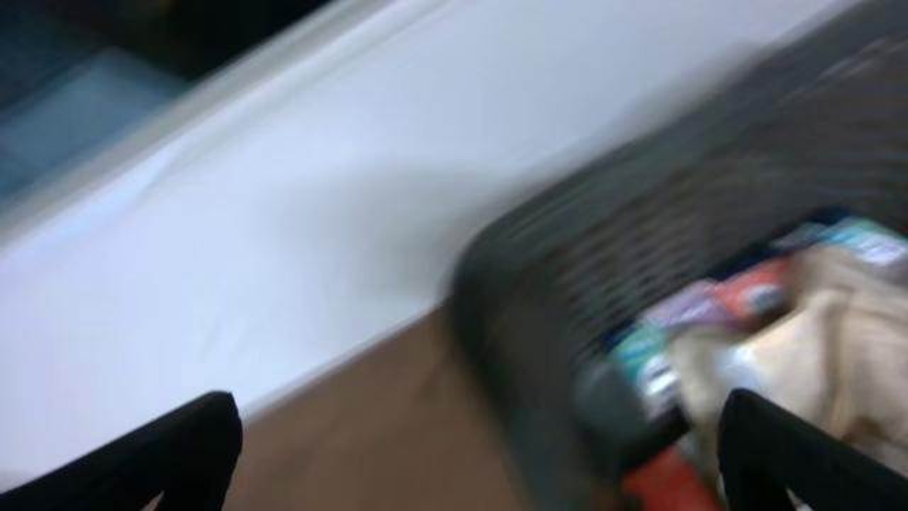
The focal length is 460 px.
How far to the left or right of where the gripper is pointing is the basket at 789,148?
277 millimeters to the right.
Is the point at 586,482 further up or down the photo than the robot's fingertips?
Down.
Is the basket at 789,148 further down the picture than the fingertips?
No.
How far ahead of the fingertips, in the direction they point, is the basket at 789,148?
312 millimeters.
